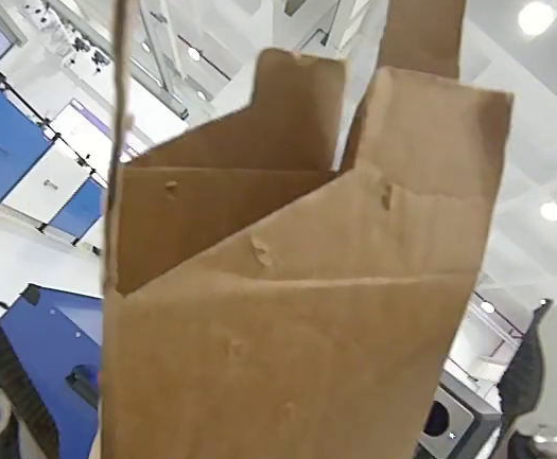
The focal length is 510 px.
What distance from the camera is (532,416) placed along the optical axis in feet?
0.278

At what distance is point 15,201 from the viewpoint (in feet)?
16.471

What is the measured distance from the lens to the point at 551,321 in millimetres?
105

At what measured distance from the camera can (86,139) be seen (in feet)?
21.368

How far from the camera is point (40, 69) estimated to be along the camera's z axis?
6233 millimetres
